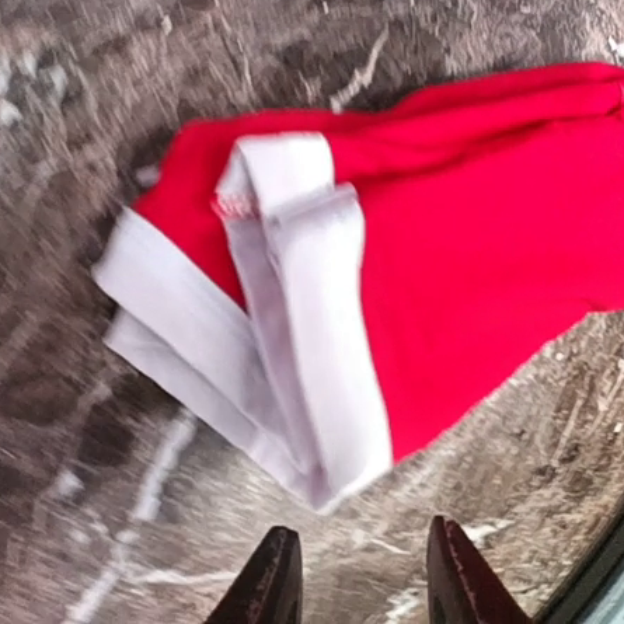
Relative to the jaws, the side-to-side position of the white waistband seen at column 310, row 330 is 0.012 m to the left.
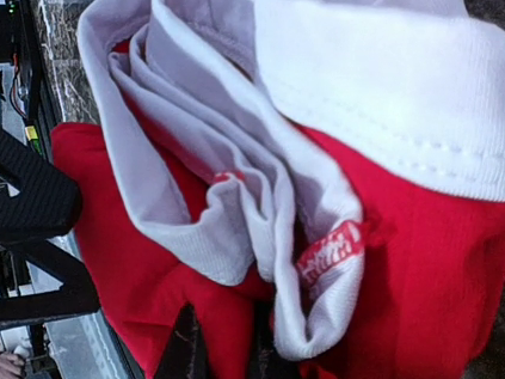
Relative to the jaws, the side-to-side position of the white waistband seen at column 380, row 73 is 0.019 m to the right.
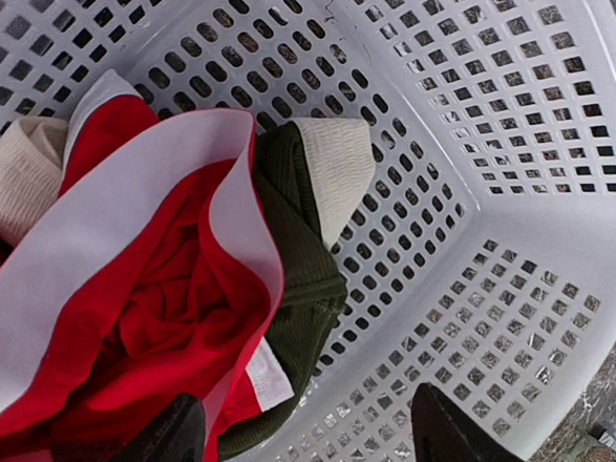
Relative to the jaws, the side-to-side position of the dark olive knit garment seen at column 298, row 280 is 0.004 m to the left.
